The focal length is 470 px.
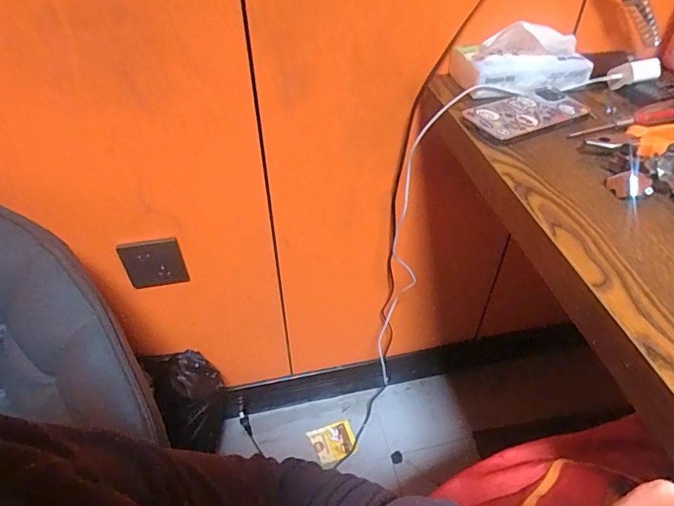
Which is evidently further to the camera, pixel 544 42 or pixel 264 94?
pixel 264 94

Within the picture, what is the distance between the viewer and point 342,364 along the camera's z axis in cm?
103.1

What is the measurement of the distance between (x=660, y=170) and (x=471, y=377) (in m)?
0.734

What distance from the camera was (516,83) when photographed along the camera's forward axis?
517 millimetres

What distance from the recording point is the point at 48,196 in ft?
2.583

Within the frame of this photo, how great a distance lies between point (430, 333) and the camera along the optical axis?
999mm

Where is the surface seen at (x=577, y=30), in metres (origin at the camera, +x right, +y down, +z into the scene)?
(0.299, -0.276, 0.564)

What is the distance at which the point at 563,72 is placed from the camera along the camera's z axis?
0.518 metres

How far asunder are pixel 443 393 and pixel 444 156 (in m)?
0.629

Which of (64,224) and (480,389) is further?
(480,389)

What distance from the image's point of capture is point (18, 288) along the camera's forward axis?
58.6cm

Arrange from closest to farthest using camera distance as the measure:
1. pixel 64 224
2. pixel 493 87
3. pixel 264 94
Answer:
1. pixel 493 87
2. pixel 264 94
3. pixel 64 224

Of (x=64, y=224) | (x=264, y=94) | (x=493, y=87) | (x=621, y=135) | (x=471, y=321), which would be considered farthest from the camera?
(x=471, y=321)

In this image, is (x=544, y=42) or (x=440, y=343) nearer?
(x=544, y=42)

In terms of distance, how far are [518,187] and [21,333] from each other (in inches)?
23.30

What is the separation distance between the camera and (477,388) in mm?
1035

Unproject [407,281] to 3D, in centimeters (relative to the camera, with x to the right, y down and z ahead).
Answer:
(12.3, 5.0, 80.2)

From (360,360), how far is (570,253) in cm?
71.6

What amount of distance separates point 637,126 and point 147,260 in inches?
27.41

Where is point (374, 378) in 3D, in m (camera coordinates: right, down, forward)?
(0.087, 0.286, 1.064)

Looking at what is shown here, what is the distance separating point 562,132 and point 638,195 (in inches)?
4.46

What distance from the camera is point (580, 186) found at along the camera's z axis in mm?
419

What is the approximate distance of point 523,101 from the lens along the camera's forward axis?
50.7 cm
